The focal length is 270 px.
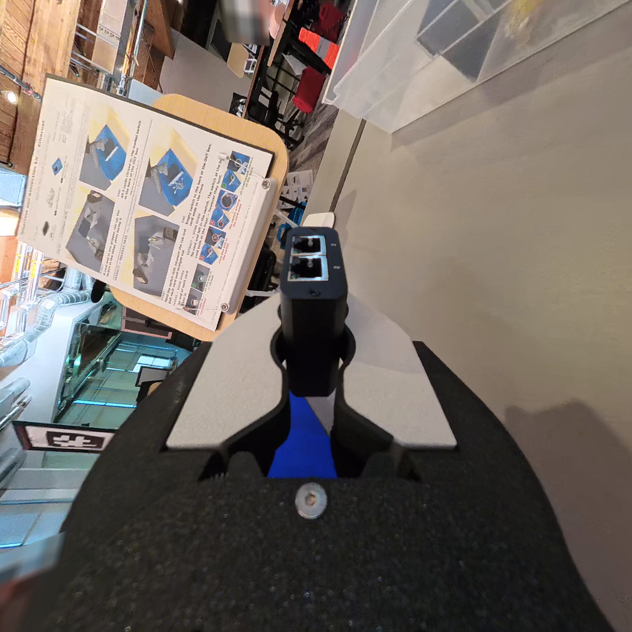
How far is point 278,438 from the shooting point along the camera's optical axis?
0.073 m

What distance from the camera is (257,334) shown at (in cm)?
9.7

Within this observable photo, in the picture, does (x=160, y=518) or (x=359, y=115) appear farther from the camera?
(x=359, y=115)

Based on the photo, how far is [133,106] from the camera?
40.6 centimetres

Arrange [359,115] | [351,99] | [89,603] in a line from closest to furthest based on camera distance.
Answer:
[89,603]
[351,99]
[359,115]

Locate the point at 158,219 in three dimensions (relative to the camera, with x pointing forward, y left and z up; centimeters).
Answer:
(42.4, 25.2, 15.4)

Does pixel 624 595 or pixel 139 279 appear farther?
pixel 139 279

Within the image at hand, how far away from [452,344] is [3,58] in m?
5.632

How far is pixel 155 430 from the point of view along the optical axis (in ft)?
0.213

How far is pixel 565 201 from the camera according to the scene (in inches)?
6.39

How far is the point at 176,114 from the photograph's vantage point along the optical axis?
1.303 feet

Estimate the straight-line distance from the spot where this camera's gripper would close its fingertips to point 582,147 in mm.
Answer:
189

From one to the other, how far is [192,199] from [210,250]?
8.1 centimetres

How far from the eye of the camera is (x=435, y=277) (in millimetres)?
235

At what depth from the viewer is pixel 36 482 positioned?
4694 mm

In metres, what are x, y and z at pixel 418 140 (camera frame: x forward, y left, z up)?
(0.310, -0.120, 0.205)

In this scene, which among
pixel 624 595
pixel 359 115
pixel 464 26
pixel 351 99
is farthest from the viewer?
pixel 359 115

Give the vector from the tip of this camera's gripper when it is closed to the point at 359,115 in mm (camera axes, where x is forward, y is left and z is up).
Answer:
(198, -57, 249)

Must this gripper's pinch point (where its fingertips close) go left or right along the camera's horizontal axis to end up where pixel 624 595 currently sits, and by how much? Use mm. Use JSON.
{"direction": "right", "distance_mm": 127}

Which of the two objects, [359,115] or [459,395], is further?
[359,115]

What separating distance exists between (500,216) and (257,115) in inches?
187.68

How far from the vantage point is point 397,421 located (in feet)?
0.220

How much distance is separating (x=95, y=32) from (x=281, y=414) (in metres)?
6.228

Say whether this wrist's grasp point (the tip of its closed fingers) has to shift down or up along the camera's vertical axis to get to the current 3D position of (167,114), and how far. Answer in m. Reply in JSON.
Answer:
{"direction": "up", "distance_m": 0.293}

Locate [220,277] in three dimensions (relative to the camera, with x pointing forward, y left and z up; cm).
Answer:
(41.9, 15.1, 6.1)

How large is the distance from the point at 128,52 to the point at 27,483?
7.575 meters

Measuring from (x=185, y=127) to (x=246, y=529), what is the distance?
0.509 m
